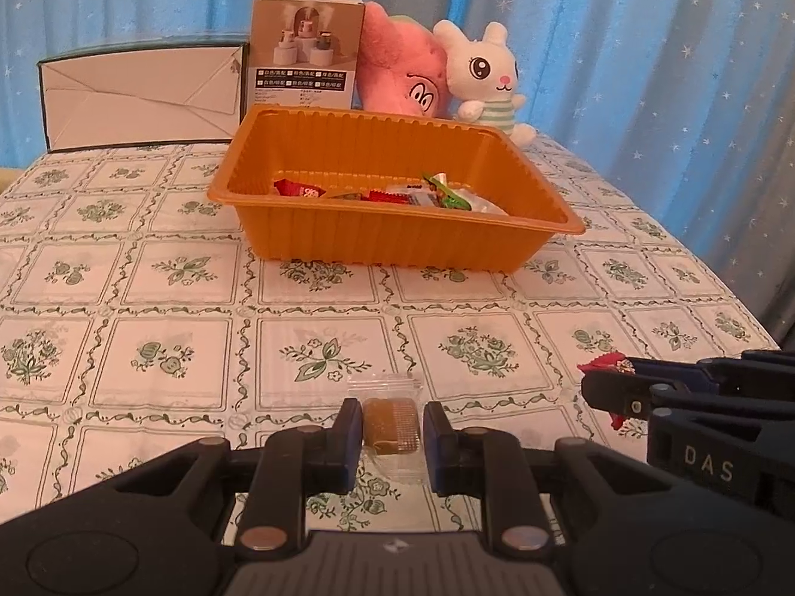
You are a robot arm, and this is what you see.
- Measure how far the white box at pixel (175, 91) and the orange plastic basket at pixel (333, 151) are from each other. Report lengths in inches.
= 8.5
